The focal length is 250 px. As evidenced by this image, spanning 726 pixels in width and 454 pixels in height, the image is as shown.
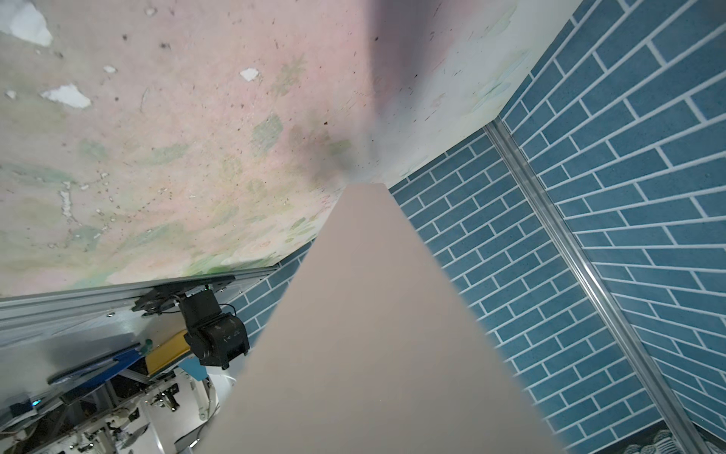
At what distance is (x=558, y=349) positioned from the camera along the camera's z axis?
2.230 feet

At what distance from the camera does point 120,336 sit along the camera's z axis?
0.532m

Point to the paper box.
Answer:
(373, 314)

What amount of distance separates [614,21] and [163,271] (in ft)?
2.356

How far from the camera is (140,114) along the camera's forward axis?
15.7 cm

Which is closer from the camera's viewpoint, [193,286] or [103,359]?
[193,286]

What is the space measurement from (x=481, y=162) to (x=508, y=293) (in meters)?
0.350

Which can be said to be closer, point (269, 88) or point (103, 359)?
point (269, 88)

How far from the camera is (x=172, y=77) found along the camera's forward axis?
14.9 centimetres

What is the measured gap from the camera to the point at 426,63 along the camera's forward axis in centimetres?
27.7

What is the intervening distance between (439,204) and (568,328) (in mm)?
457

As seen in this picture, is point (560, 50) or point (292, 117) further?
point (560, 50)

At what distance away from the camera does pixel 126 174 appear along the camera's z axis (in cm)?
19.0

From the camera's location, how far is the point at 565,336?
67.8 centimetres

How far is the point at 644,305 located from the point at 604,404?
0.283 m

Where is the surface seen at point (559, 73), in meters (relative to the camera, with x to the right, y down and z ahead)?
(0.379, -0.300, 0.468)

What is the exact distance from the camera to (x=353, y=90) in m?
0.248

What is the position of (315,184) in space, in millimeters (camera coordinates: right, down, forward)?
(-59, -92, 399)
